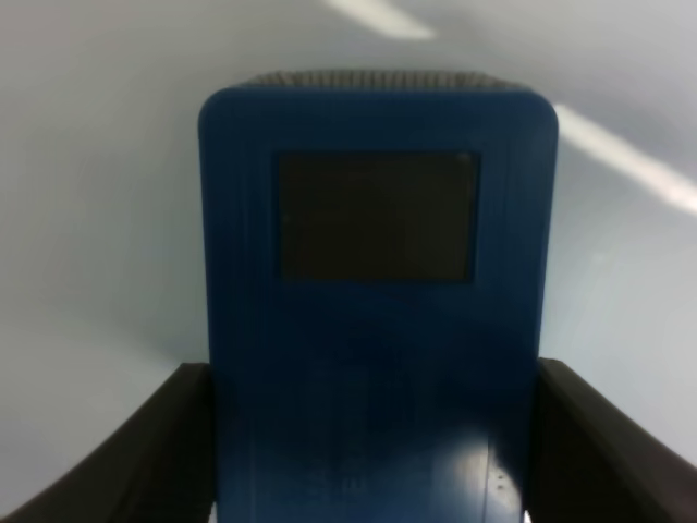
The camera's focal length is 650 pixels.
I want the one farther from the camera, the spot at (591, 460) or the spot at (136, 22).
the spot at (136, 22)
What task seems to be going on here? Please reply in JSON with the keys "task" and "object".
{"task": "grasping or holding an object with the gripper", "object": "dark blue rectangular item with a dark window"}
Tell me how far into the scene the point located at (375, 327) sits, measured from the camera.
0.105m
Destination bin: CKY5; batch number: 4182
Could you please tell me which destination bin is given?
The destination bin is CKY5.
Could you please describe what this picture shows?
A dark blue, rounded rectangular object with a dark rectangular window sits between two black gripper fingers, above a pale grey surface with bright streaks of reflected light.
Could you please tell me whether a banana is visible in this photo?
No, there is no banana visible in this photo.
